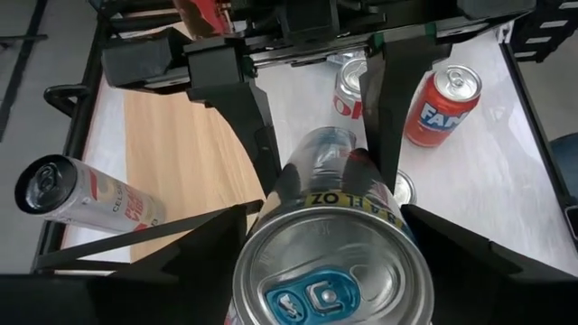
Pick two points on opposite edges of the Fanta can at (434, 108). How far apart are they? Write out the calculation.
Actual size ~ 11.9 cm
Edge pixels: (407, 138), (471, 70)
Size in the image = sqrt((471 - 407)**2 + (138 - 70)**2) = 93 px
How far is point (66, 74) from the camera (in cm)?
167.0
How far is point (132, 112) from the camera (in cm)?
45.7
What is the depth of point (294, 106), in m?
0.48
